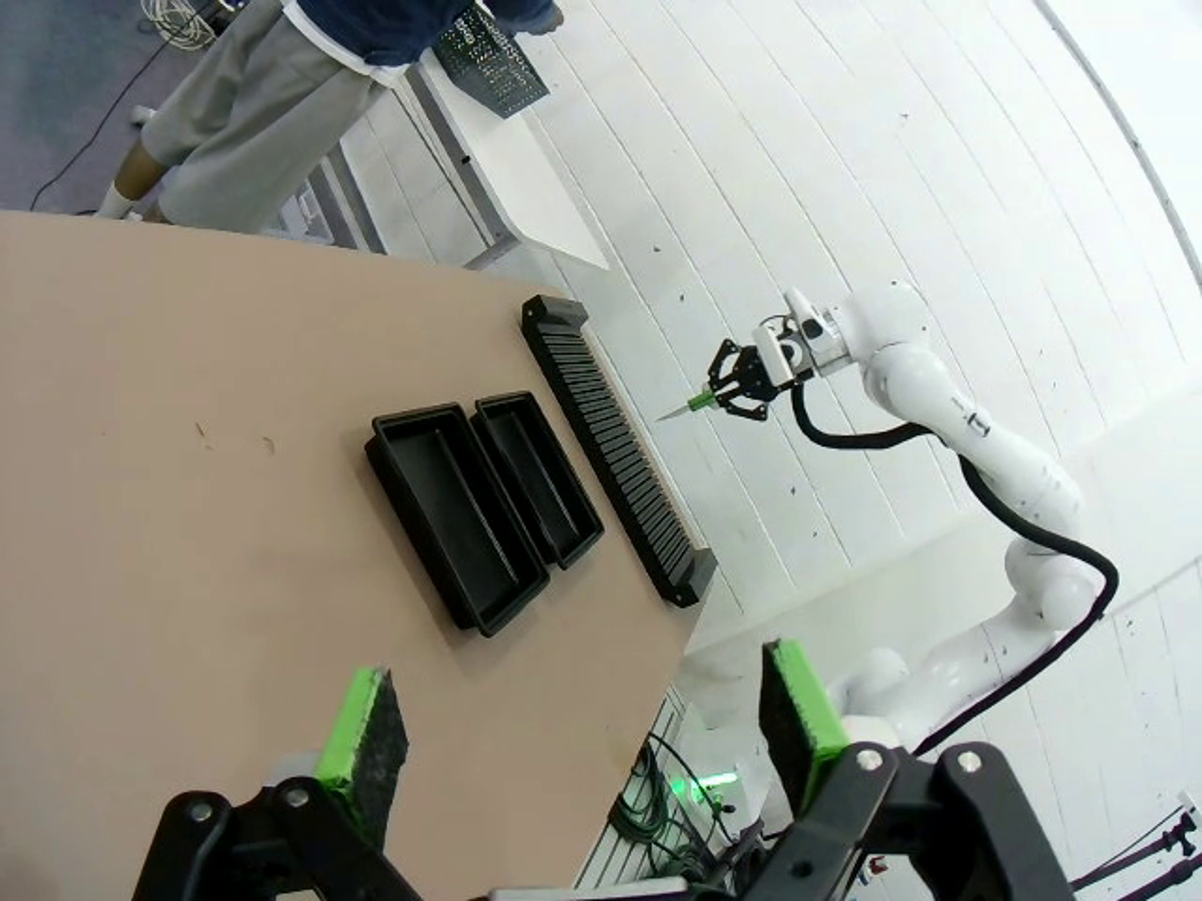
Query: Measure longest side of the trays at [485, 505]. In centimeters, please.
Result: 19.1cm
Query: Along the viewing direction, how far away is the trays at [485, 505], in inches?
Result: 24.4in
